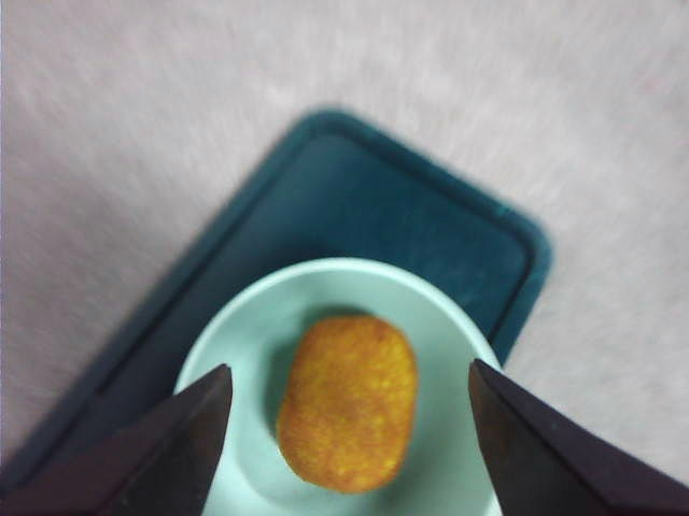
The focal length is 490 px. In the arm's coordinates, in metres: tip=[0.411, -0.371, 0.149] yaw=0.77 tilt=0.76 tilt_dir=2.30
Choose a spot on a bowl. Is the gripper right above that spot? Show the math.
Bowl: at (252, 335)
Going straight down, the gripper lands at: (349, 406)
Gap right in the picture ≈ -0.042 m
Gap up in the picture ≈ 0.033 m
Picture right, in the arm's axes = (cos(yaw), sin(yaw)) = (cos(0.77), sin(0.77)) = (0.718, 0.696)
Picture up, in the arm's axes = (-sin(yaw), cos(yaw)) = (-0.696, 0.718)
Move = gap right × picture right + gap up × picture up = -0.042 × (0.718, 0.696) + 0.033 × (-0.696, 0.718) = (-0.053, -0.006) m
Target = tip + move = (0.411, -0.371) + (-0.053, -0.006) = (0.358, -0.377) m
Distance to move = √((-0.053)² + (-0.006)²) = 0.053 m
Lined up (within 0.02 m)? 0.053 ≥ 0.02, so no
